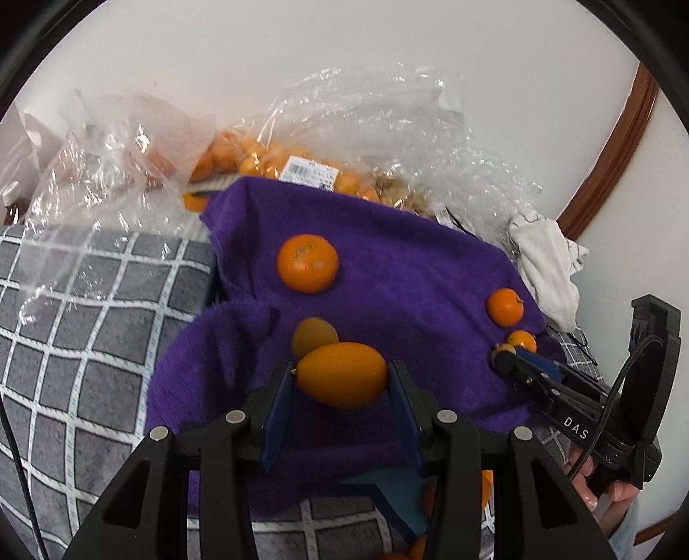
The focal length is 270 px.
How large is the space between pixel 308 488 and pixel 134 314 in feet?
0.443

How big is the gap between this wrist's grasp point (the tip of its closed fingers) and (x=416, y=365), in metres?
0.074

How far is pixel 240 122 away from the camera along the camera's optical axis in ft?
0.837

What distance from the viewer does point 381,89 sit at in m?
0.262

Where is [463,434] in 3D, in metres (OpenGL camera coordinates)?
(0.037, -0.041, -0.066)

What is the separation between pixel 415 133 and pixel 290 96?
17.3cm

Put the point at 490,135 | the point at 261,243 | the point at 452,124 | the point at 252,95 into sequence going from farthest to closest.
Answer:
the point at 490,135 → the point at 452,124 → the point at 252,95 → the point at 261,243

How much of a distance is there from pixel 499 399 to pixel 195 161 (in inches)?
12.88

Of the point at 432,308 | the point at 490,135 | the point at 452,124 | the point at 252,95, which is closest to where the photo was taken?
the point at 432,308

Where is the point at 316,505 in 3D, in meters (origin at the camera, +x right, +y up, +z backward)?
(-0.011, -0.105, -0.103)

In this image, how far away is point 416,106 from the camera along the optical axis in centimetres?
28.3

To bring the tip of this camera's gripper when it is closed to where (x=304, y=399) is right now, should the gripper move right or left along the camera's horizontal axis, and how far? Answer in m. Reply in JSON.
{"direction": "left", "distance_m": 0.019}

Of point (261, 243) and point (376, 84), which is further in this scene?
point (376, 84)

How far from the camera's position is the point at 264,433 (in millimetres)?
71

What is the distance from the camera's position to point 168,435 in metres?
0.062

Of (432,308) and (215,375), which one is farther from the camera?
(432,308)

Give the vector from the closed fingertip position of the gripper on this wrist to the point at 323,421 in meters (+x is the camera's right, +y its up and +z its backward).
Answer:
(-0.008, -0.031, -0.002)

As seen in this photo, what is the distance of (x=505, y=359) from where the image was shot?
0.186 metres

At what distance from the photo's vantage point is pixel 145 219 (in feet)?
0.534

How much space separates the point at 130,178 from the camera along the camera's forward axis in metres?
0.149

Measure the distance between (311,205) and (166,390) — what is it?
0.183 m

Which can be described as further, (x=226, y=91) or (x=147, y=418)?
(x=226, y=91)

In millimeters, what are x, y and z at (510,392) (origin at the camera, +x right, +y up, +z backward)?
(155, -85, -194)

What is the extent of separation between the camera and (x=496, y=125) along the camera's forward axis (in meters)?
0.318

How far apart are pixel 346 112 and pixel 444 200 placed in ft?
0.552

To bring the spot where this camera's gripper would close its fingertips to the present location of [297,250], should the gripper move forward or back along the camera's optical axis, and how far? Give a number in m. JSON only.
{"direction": "forward", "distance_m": 0.036}

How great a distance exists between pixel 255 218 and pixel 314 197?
0.055 metres
